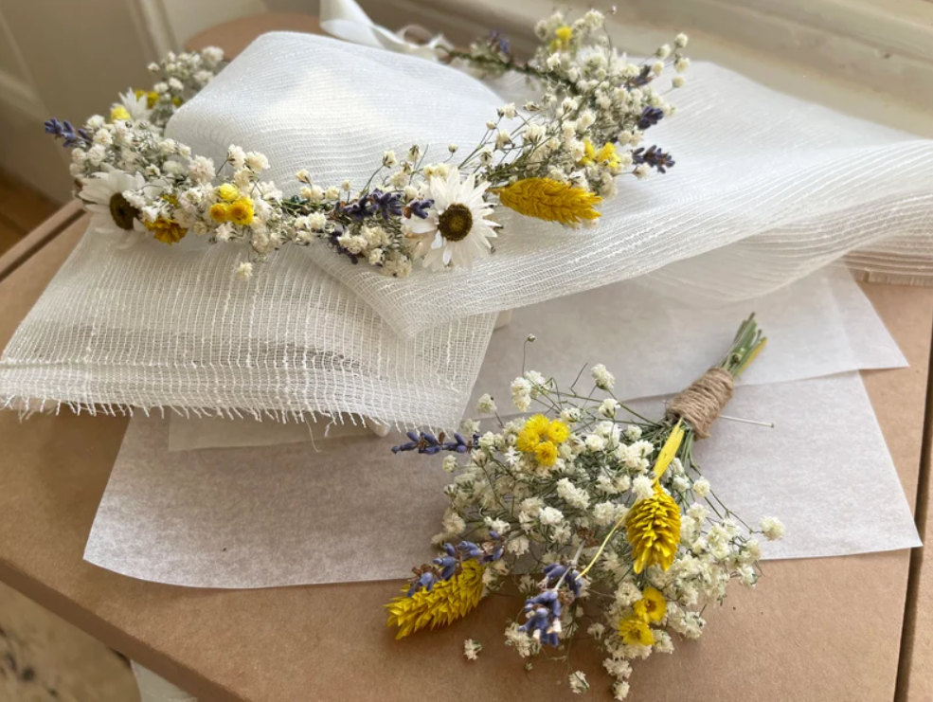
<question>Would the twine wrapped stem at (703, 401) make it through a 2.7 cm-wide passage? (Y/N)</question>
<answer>Y</answer>
